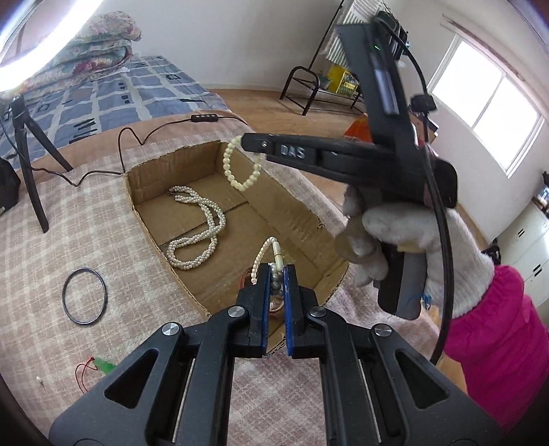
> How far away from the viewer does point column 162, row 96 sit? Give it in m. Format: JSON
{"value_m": 0.53}
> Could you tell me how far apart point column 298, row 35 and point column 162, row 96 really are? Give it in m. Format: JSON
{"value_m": 1.69}
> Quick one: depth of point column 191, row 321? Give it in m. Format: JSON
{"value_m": 0.19}
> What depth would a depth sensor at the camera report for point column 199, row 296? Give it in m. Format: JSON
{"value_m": 0.21}
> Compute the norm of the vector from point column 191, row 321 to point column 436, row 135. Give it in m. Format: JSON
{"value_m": 1.97}
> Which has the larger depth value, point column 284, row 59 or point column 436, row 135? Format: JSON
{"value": "point column 284, row 59"}
